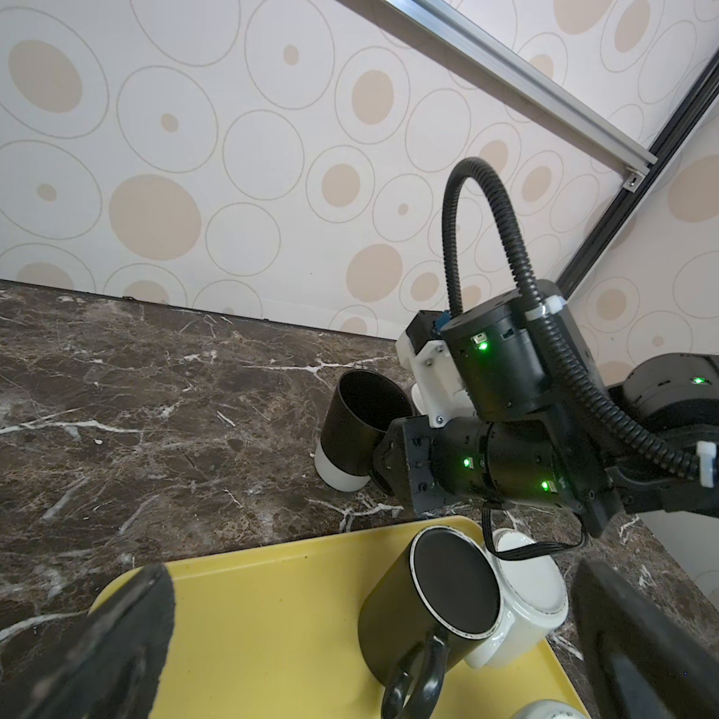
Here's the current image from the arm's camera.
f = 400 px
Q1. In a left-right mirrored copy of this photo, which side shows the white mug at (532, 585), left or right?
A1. left

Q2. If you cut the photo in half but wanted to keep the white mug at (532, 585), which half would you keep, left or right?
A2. right

